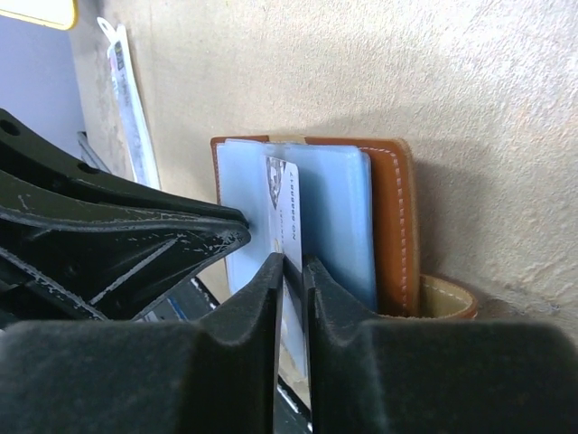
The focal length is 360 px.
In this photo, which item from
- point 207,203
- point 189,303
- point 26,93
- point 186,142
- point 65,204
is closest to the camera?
point 65,204

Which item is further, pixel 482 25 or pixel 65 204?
pixel 65 204

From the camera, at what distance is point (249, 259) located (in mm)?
193

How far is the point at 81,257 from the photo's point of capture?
15.5 centimetres

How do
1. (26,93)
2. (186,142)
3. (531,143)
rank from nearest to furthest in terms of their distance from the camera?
1. (531,143)
2. (186,142)
3. (26,93)

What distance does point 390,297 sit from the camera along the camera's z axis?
0.348 ft

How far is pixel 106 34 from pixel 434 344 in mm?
421

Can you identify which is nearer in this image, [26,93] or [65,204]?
[65,204]

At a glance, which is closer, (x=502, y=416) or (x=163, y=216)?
(x=502, y=416)

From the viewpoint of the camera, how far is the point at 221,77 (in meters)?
0.205

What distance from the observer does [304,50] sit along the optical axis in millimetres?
146

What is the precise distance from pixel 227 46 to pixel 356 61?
9.7cm

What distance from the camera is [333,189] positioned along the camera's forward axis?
0.113m

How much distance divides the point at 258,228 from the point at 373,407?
146 millimetres

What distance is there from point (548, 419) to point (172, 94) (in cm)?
28.8

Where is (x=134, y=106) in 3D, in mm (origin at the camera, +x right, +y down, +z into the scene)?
(-153, -110, 335)

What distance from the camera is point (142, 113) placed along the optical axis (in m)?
0.330

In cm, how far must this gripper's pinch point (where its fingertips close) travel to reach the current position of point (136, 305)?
8.6

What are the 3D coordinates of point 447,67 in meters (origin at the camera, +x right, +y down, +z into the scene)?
(0.044, -0.045, 0.101)

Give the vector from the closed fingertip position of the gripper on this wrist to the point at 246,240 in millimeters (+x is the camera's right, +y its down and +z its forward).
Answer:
(-24, -6, 34)

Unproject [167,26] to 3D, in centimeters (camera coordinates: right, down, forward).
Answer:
(-9.0, -13.8, 24.8)

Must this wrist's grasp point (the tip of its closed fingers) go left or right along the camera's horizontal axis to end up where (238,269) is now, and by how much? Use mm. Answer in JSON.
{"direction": "left", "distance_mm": 32}

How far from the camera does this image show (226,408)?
1.78 inches

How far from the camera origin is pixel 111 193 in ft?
0.524

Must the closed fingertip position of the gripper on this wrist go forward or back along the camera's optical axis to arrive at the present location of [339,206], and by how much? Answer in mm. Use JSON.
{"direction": "back", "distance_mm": 38}

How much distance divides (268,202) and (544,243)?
0.101 metres

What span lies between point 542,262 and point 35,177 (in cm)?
18.6
